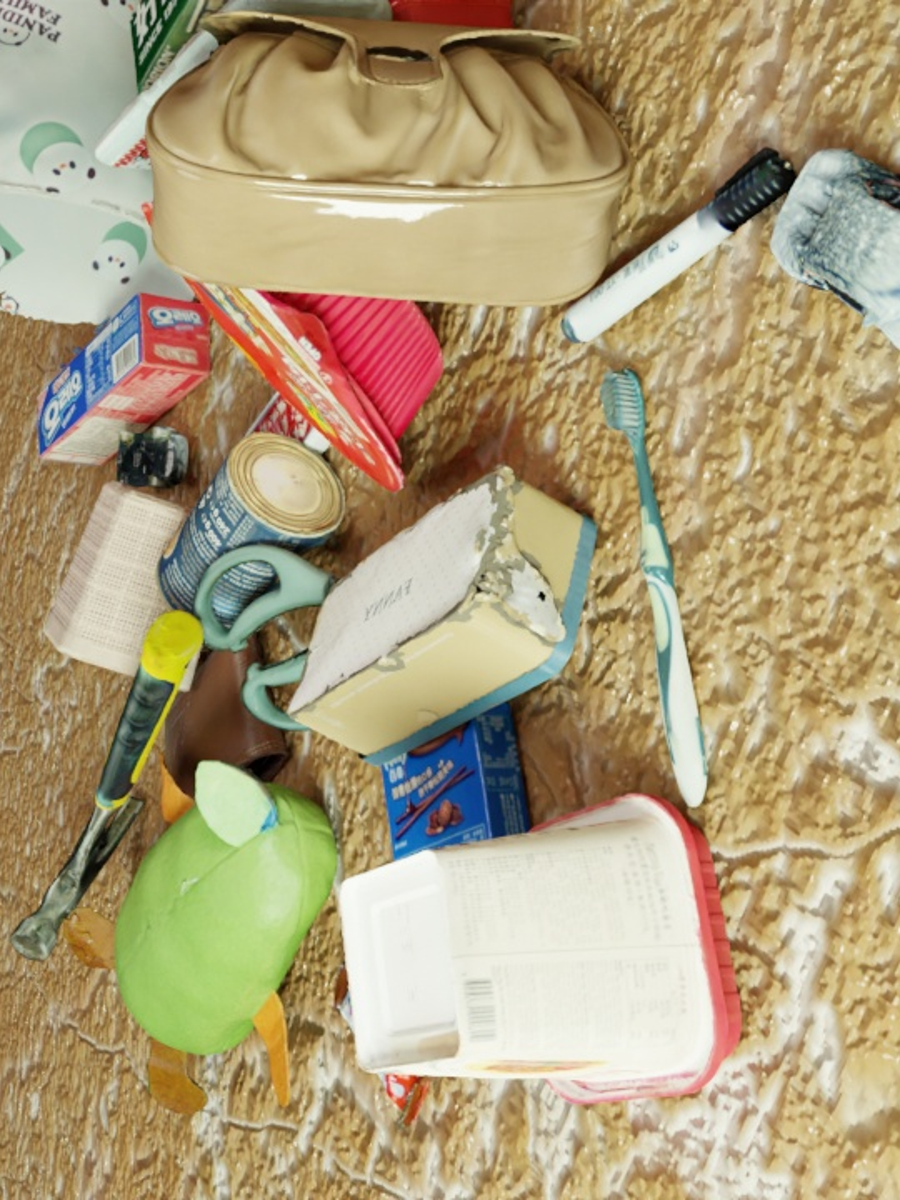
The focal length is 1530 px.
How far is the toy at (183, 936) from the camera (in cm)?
89.4
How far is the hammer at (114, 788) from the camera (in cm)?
97.1
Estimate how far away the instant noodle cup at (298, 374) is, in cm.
77.5
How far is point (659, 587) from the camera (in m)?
0.624
